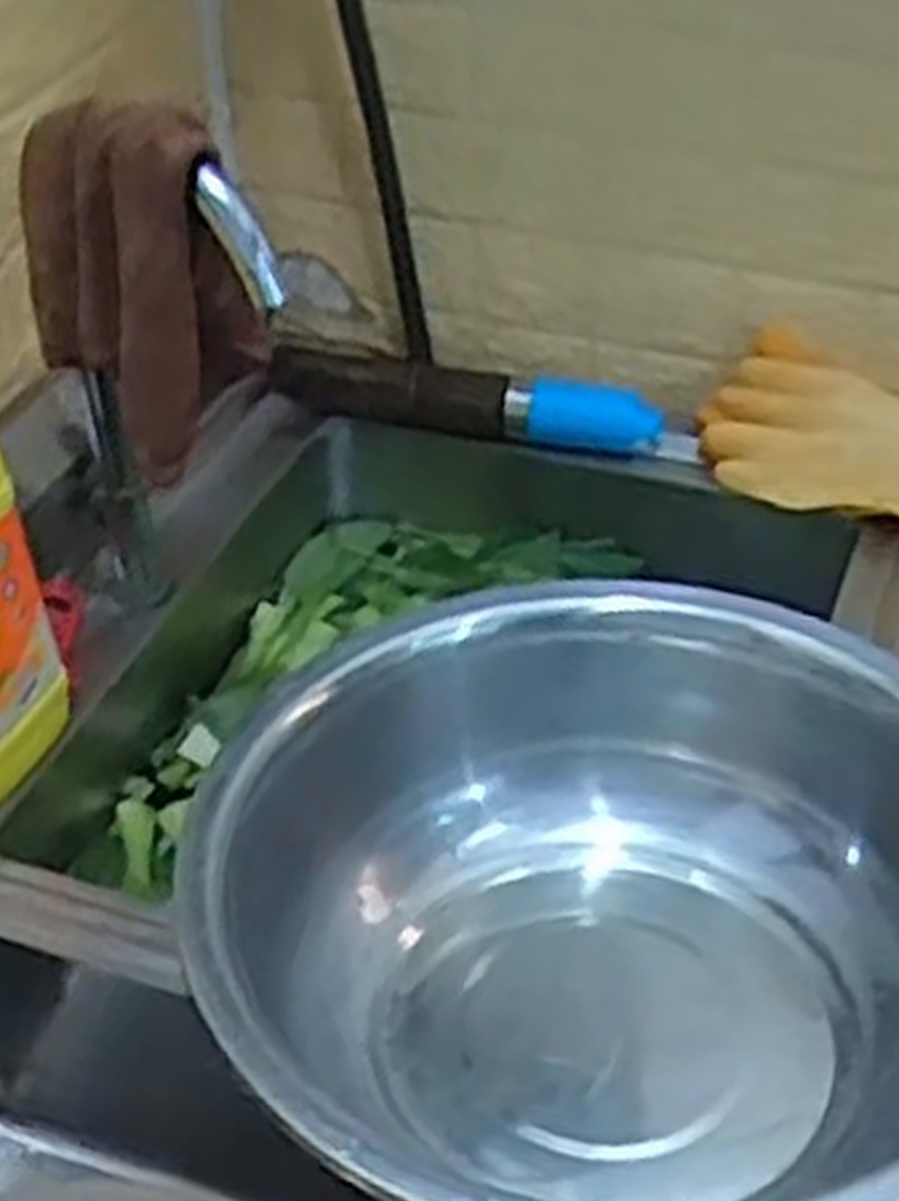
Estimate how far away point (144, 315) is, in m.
0.864
